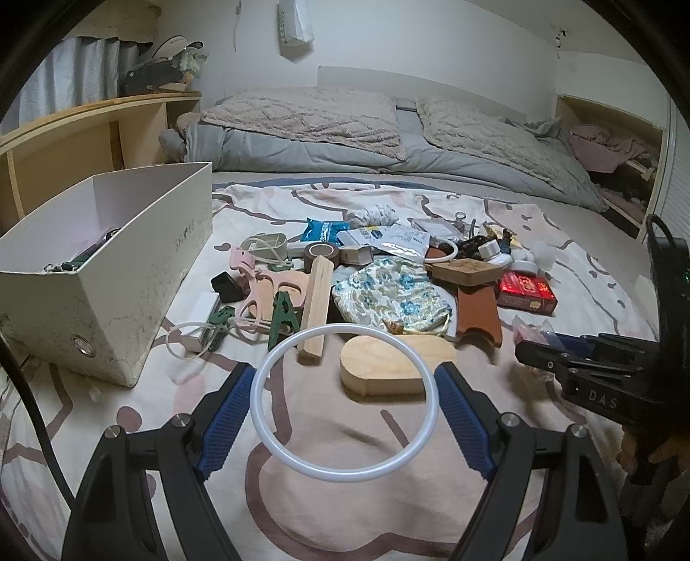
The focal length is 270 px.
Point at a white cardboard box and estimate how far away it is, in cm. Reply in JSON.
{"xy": [113, 289], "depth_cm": 13.4}
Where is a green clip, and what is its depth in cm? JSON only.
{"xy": [283, 312], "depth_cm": 21.4}
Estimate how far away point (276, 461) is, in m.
0.14
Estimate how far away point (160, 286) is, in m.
0.21
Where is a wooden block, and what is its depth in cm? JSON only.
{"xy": [372, 367], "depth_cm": 18.1}
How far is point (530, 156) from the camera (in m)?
0.77
